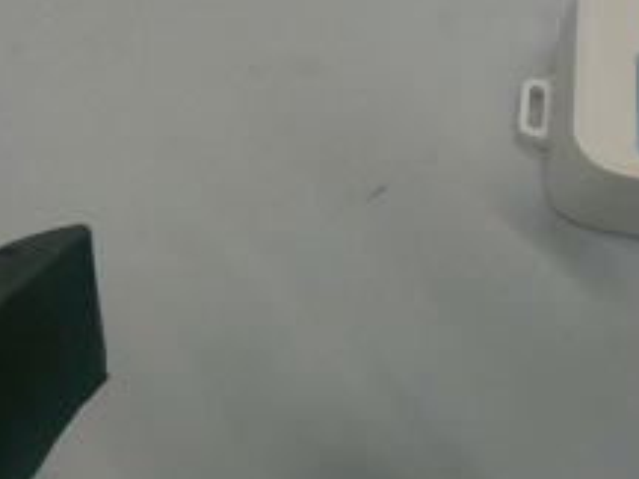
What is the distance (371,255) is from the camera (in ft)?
0.554

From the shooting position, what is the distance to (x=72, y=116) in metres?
0.194

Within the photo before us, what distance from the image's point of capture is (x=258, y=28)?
0.209 meters

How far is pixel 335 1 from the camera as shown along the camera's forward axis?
0.213m

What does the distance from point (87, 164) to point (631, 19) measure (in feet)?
0.512

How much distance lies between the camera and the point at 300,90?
19.6 cm

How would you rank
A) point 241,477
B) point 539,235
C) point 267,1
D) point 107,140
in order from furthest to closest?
1. point 267,1
2. point 107,140
3. point 539,235
4. point 241,477

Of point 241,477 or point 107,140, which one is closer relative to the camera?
point 241,477

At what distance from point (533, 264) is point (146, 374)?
0.101 m

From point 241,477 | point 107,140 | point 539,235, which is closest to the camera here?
point 241,477

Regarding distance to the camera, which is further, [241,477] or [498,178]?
[498,178]

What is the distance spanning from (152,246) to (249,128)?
4.5 centimetres

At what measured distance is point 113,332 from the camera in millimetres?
163

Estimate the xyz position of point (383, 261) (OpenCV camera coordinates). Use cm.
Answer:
(1.7, 0.6, 16.8)

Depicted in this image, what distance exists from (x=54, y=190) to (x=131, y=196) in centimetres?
2.2

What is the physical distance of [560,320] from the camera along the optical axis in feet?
0.518

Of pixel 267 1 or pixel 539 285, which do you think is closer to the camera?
pixel 539 285

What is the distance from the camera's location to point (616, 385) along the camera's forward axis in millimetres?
150

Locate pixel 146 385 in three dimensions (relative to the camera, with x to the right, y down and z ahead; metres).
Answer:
(-0.041, 0.034, 0.156)

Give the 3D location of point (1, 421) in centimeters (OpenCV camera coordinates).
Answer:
(-3.5, 2.0, 7.3)

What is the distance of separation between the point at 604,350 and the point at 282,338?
0.258ft

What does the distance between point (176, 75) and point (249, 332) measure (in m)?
0.089

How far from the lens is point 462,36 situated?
0.666 ft
